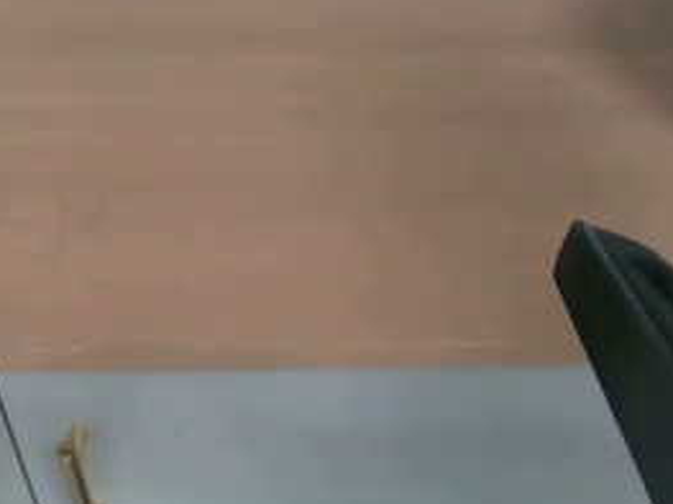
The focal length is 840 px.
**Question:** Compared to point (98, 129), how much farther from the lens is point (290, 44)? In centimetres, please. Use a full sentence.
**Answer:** The additional distance from the camera to point (290, 44), beyond point (98, 129), is 8.8 cm.

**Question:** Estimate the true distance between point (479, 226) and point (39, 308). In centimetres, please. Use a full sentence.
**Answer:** Taking depth into account, point (479, 226) and point (39, 308) are 23.2 cm apart.

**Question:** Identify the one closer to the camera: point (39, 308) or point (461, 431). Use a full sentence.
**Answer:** Of point (39, 308) and point (461, 431), the camera is closer to point (39, 308).

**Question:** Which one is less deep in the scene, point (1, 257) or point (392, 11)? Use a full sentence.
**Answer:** Between point (1, 257) and point (392, 11), the lens is nearest to point (1, 257).

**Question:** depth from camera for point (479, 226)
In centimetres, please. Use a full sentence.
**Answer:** From the viewpoint of this photo, point (479, 226) is 45.6 cm away.

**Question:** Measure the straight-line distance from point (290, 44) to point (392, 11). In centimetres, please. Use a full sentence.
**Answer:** A string stretched from point (290, 44) to point (392, 11) would measure 8.9 cm.

